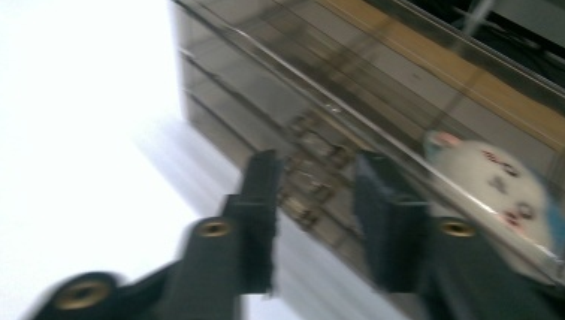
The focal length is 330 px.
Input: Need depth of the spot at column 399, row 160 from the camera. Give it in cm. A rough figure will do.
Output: Maybe 13 centimeters.
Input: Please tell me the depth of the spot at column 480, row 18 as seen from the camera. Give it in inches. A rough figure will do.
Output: About 54 inches from the camera.
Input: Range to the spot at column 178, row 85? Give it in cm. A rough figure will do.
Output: The depth is 29 centimeters.
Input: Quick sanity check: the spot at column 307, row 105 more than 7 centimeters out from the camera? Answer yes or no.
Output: Yes.
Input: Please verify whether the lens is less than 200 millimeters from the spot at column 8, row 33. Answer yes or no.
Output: No.
